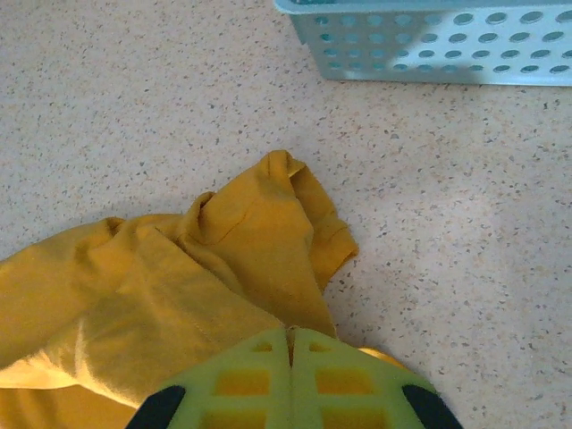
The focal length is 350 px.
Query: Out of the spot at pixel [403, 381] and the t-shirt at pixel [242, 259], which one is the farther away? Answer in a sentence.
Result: Checking the spot at pixel [403, 381] against the t-shirt at pixel [242, 259], the farther from the camera turns out to be the t-shirt at pixel [242, 259].
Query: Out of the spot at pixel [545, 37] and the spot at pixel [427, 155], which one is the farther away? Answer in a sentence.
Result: Checking the spot at pixel [545, 37] against the spot at pixel [427, 155], the farther from the camera turns out to be the spot at pixel [427, 155].
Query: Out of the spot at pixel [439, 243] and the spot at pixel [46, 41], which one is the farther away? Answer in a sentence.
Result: Checking the spot at pixel [439, 243] against the spot at pixel [46, 41], the farther from the camera turns out to be the spot at pixel [46, 41].
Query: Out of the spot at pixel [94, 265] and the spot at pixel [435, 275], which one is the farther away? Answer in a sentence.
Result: Checking the spot at pixel [94, 265] against the spot at pixel [435, 275], the farther from the camera turns out to be the spot at pixel [94, 265].
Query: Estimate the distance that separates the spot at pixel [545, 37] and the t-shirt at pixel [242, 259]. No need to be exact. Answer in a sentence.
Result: The distance from the spot at pixel [545, 37] to the t-shirt at pixel [242, 259] is 21 cm.
